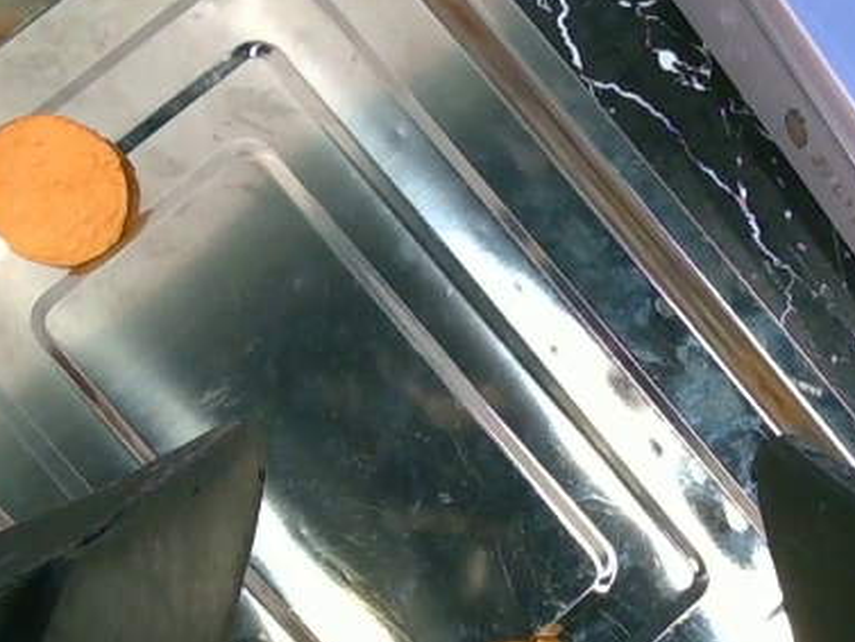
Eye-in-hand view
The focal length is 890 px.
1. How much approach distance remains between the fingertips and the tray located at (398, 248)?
approximately 116 mm
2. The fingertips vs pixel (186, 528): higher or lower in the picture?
higher
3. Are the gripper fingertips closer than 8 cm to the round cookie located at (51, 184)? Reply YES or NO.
NO
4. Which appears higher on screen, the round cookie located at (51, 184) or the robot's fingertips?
the round cookie located at (51, 184)
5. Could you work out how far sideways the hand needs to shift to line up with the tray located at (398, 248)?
left 38 mm
